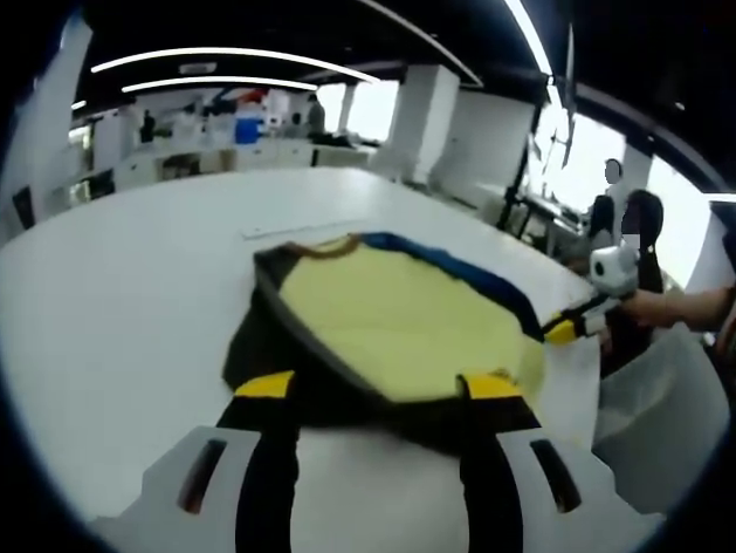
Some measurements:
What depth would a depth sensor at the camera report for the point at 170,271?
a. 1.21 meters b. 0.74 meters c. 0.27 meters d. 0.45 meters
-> c.
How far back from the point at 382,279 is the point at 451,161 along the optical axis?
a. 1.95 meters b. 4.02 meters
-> b.
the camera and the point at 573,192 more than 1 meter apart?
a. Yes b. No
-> a.
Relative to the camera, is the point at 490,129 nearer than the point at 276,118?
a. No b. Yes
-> b.
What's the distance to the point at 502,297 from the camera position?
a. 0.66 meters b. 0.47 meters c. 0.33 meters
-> c.
